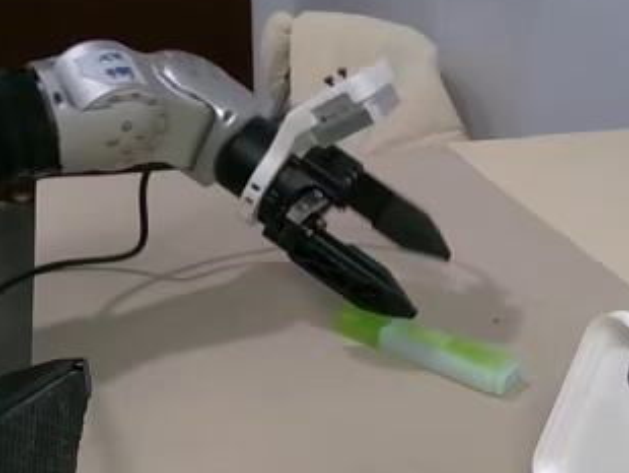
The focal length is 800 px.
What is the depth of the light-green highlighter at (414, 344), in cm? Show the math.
Physical size ≈ 10.8 cm
Edges: (338, 319), (517, 379)
Size in pixels = √((517 − 338)² + (379 − 319)²) = 189 px
Distance from the camera = focal length × physical size / size in pixels = 800 × 10.8 / 189 = 45.7 cm
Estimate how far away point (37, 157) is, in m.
0.41
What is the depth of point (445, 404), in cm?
40.9
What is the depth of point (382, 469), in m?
0.37
